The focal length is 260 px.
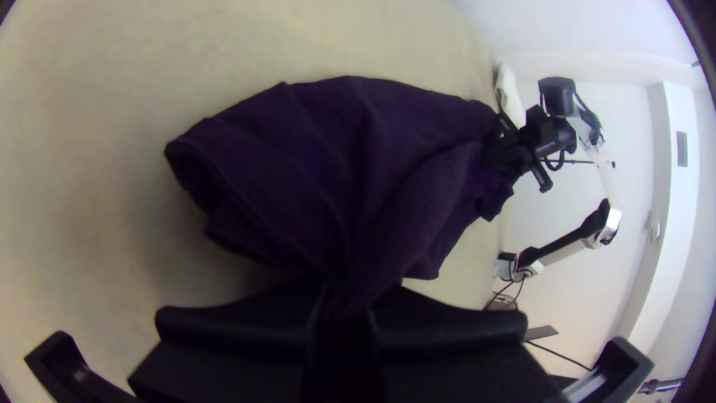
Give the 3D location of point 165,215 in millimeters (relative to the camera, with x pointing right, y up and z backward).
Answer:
(-86, -4, -106)

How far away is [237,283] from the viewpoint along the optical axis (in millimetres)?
135

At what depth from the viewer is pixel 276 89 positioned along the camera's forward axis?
0.434 feet

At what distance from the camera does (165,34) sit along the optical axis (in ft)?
0.298

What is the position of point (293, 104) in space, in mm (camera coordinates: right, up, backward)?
(-25, 56, -132)

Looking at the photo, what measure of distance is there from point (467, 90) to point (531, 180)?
2.172ft

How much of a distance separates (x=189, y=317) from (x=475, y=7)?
2.673ft

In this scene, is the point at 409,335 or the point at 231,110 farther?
the point at 231,110

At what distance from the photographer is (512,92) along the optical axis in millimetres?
603

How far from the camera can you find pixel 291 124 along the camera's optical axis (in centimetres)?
12.9

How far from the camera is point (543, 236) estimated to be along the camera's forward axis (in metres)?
0.829

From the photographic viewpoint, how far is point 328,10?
6.57 inches

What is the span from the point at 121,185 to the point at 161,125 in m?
0.036

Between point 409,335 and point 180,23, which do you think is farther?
point 180,23

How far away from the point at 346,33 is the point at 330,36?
2.2 centimetres

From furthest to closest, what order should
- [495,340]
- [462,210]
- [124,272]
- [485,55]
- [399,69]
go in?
[485,55], [462,210], [399,69], [124,272], [495,340]

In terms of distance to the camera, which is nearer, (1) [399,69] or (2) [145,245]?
(2) [145,245]

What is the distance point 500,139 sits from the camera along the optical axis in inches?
13.73

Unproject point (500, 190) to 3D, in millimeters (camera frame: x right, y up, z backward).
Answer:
(275, 27, -378)

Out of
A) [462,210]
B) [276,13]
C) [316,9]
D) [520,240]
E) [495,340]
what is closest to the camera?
[495,340]

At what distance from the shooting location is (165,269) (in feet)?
0.348

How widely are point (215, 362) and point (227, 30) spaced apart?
16.1 centimetres

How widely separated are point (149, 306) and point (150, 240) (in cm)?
3.5
